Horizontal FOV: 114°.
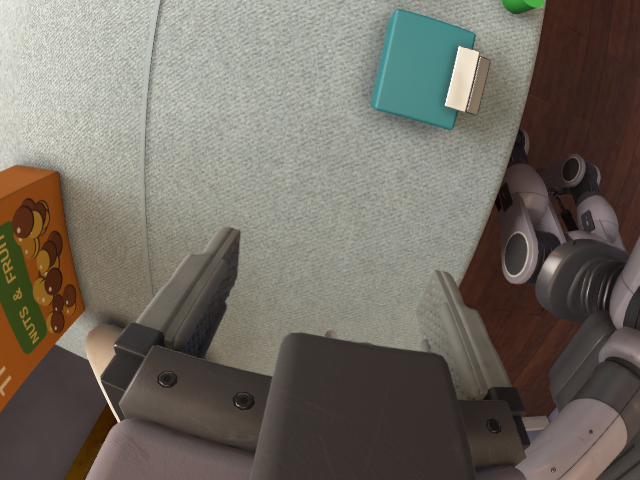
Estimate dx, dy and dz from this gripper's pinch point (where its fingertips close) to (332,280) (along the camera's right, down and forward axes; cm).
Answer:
(1.6, 5.6, 42.1)

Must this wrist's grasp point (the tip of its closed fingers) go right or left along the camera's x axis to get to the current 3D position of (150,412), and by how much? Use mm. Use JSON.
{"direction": "left", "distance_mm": 41}

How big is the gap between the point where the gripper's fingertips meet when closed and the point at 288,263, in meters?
0.417

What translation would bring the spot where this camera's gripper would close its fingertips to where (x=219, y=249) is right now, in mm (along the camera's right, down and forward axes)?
(-49, -13, -27)

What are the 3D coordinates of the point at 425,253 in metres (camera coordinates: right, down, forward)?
(0.183, 0.023, 0.541)

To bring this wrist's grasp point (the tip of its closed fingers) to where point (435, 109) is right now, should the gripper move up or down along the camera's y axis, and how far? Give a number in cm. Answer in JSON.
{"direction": "up", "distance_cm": 18.3}

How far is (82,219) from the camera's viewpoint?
1.851 feet

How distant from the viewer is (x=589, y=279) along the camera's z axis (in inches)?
18.47

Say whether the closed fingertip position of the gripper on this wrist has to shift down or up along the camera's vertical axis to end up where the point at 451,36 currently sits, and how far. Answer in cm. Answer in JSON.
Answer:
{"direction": "up", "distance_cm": 27.2}

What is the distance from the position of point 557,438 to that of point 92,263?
847 mm

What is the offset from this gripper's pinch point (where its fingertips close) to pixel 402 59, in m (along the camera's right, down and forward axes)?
(0.095, -0.240, 0.190)

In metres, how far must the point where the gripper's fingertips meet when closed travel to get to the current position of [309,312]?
0.475

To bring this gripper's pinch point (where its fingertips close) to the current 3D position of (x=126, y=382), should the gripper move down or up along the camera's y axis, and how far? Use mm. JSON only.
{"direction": "down", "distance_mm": 20}

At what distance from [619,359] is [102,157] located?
0.798 meters

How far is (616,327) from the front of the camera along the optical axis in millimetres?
329

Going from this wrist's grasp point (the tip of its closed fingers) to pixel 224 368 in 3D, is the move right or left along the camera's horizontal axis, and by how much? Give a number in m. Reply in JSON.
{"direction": "left", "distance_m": 0.029}

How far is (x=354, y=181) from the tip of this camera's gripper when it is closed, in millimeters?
357

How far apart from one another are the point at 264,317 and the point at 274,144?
1.120ft

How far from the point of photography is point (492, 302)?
150.4cm

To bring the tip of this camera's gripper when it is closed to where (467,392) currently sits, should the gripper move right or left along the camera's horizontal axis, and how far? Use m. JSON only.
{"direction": "right", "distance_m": 0.041}
